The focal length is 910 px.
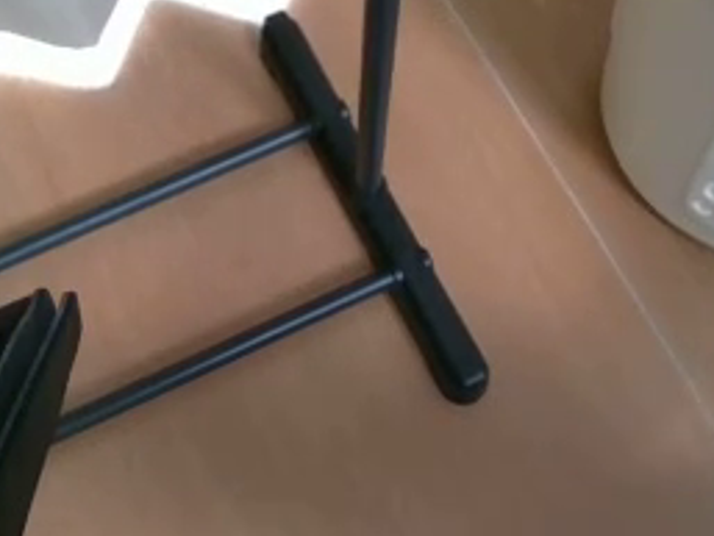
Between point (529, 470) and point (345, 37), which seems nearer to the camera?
point (529, 470)

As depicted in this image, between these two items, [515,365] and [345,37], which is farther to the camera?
[345,37]

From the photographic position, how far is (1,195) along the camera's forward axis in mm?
840

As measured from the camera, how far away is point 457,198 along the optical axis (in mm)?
848

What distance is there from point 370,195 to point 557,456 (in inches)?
10.75

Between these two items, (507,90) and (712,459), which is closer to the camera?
(712,459)

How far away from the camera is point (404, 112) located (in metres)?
0.882

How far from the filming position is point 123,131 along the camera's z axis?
34.21 inches

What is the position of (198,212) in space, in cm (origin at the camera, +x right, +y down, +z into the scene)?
(-14.4, -5.0, 83.7)

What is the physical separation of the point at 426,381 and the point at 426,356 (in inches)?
0.85

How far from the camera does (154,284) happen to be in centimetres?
80.8

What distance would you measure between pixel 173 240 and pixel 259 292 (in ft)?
0.307

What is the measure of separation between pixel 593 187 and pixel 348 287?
24.9cm

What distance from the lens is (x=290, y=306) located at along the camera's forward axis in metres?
0.804

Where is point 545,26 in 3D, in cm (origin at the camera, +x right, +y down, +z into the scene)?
(18.4, -23.5, 92.2)

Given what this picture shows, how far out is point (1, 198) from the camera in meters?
0.839

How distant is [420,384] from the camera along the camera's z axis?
778 mm

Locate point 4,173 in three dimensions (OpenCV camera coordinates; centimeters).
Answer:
(-32.7, -8.7, 84.9)

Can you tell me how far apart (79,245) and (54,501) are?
0.230 metres

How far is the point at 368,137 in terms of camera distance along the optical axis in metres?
0.719

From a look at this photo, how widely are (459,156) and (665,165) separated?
7.36 inches
